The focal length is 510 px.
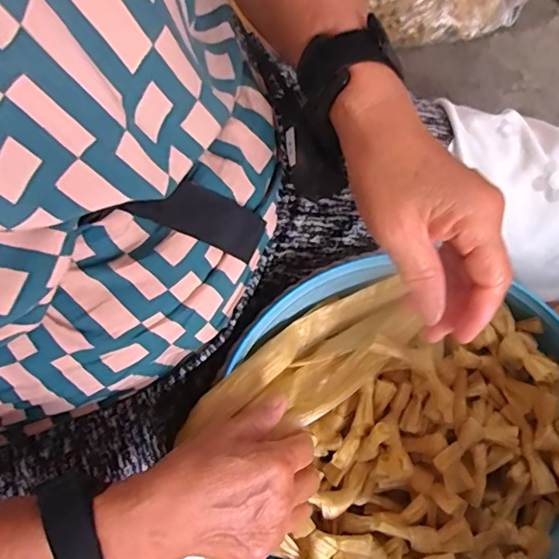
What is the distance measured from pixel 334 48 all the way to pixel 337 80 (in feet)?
0.059

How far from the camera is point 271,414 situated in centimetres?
35.3

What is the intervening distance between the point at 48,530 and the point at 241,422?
4.84 inches

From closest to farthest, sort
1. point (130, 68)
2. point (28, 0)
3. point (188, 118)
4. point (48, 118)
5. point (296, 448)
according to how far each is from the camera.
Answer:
point (28, 0), point (48, 118), point (130, 68), point (188, 118), point (296, 448)

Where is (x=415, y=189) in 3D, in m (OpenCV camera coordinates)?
(0.069, -0.044, 0.259)

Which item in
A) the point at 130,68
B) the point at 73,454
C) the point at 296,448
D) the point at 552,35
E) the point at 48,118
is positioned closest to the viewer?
the point at 48,118

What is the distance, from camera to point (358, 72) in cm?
28.3

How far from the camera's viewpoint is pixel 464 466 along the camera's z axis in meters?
0.381

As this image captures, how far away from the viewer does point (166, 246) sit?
1.025 feet

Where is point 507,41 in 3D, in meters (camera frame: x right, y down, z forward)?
(0.376, -0.386, 0.854)

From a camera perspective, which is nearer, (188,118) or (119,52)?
(119,52)

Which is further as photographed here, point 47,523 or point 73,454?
point 73,454

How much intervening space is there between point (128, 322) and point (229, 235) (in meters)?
0.081

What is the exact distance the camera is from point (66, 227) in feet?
0.908

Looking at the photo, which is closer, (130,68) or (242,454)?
(130,68)

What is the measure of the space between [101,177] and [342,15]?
0.155 m

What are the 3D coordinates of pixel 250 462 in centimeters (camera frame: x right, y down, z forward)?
(-1.8, 11.3, 30.8)

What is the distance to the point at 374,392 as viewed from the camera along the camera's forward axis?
0.399m

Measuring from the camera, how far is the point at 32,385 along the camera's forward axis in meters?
0.326

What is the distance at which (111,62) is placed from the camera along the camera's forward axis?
256 mm

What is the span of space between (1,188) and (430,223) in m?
0.198

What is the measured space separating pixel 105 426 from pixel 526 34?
868 millimetres

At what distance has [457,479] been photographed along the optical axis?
0.376 meters
